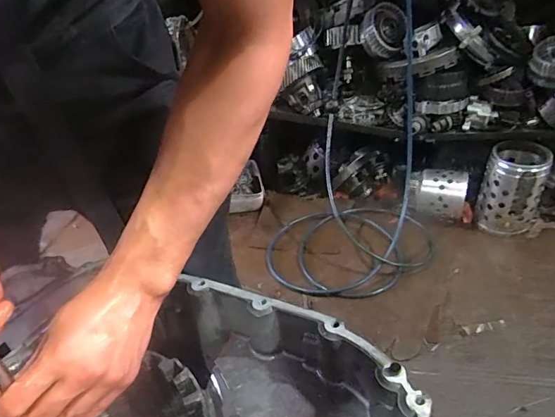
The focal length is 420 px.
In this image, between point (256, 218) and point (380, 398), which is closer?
point (380, 398)

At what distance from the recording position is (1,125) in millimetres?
404

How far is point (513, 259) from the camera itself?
4.480ft

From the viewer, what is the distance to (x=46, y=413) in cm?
30.2

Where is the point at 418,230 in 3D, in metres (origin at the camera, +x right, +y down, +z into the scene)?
(0.454, 0.076, 1.356)

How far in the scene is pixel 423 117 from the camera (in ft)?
4.585

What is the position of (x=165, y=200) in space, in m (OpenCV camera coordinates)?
(-0.092, -0.006, 0.346)

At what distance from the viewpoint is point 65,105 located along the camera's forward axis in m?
0.413

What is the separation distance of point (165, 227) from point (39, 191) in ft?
0.631

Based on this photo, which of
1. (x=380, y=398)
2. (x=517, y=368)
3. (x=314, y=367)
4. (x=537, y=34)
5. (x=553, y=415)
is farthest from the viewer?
(x=537, y=34)

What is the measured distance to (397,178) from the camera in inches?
64.01

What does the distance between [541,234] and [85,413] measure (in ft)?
5.030

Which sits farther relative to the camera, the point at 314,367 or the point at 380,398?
the point at 314,367

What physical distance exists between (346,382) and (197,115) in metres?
0.299

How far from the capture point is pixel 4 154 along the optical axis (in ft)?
1.377

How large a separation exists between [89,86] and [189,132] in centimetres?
15.0

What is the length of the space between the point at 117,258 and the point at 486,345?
3.448 feet

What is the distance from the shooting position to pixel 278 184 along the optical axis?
66.98 inches

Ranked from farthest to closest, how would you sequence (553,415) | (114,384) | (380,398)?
(553,415)
(380,398)
(114,384)

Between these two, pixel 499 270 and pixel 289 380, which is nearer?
pixel 289 380

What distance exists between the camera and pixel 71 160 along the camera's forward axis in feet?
1.436

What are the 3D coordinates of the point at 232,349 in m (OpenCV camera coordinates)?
(-0.054, 0.170, 0.493)

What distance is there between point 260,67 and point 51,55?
8.19 inches
